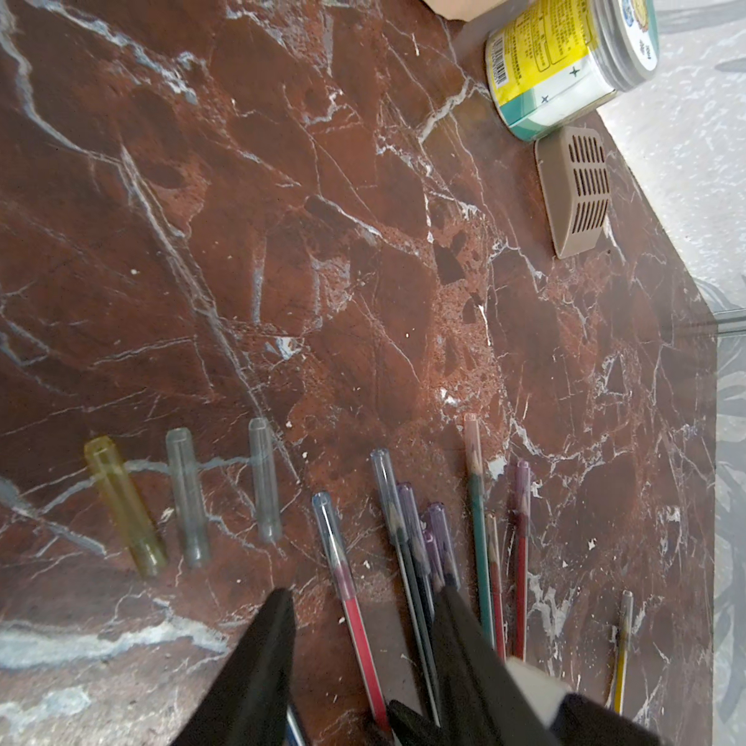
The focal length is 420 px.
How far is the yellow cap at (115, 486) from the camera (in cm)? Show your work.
True span ≈ 4.9 cm
Endpoints: (92, 438), (157, 572)
Span in the image = √((157 - 92)² + (572 - 438)²) = 149 px
Distance = focal length · true span / span in the image = 420 · 4.9 / 149 = 13.8 cm
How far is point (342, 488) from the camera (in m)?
0.202
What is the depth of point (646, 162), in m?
0.518
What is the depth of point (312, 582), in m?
0.189
